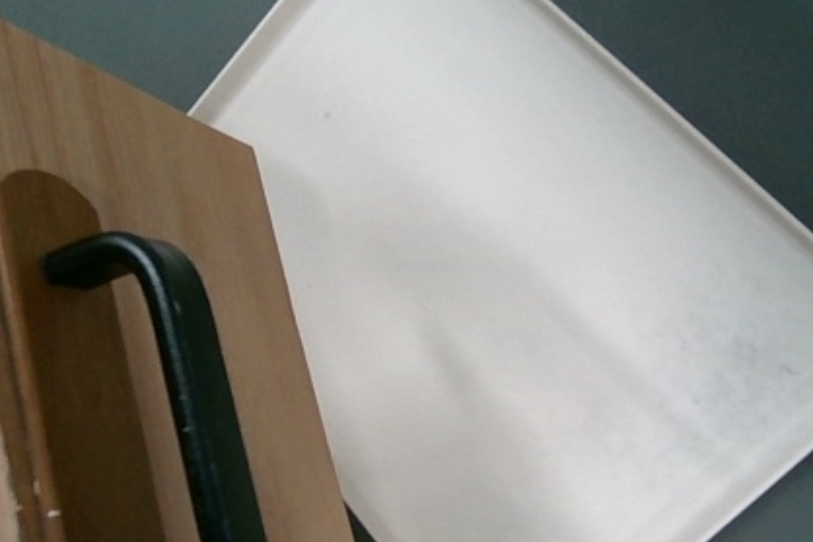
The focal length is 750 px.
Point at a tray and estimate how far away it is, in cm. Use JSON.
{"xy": [578, 340], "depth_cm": 38.6}
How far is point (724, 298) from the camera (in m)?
0.364
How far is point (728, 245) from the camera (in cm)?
36.5
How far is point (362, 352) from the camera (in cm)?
42.7
